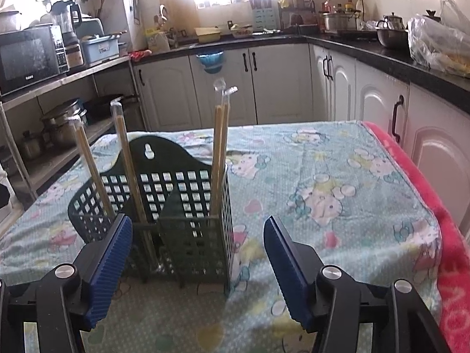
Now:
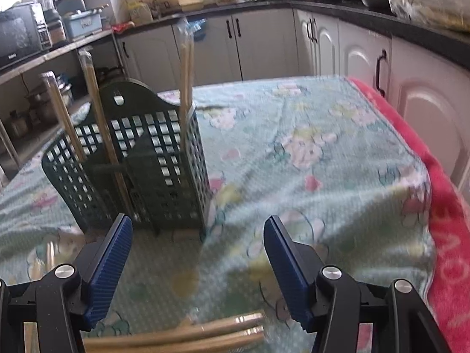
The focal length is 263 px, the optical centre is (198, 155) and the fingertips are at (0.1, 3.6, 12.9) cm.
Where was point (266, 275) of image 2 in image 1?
[289, 332]
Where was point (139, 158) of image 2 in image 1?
[171, 220]
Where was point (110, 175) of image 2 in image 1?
[139, 232]
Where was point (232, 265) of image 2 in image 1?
[256, 322]
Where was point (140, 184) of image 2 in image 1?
[167, 235]
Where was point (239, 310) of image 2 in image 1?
out of view
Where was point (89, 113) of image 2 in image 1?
[117, 163]
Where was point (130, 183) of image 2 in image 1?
[159, 239]
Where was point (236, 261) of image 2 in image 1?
[260, 318]
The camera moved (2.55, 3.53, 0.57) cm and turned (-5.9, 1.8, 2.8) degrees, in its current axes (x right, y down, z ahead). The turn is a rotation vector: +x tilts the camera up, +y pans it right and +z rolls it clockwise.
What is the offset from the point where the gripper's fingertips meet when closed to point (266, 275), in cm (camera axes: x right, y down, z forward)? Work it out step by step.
Same point in image 1: (289, 332)
Lens distortion: too large to triangulate
Depth by eye ≈ 20.1 cm
Right of the camera ≈ 5.8 cm
Down from the camera ≈ 10.1 cm
From the fingertips = (right, down, depth) - fingertips = (5.8, 10.1, 20.1) - (0.1, 3.6, 12.9) = (5.7, 6.5, 7.2) cm
If I closed now, would that point be between the fingertips? no
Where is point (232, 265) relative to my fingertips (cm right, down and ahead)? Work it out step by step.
Same point in image 1: (256, 322)
Lens distortion: too large to triangulate
Depth by eye ≈ 22.4 cm
Right of the camera ≈ 3.1 cm
Down from the camera ≈ 10.1 cm
From the fingertips = (right, down, depth) - fingertips = (3.1, 10.1, 22.4) - (0.1, 3.6, 12.9) = (3.0, 6.5, 9.5) cm
If I closed now, would that point be between the fingertips? no
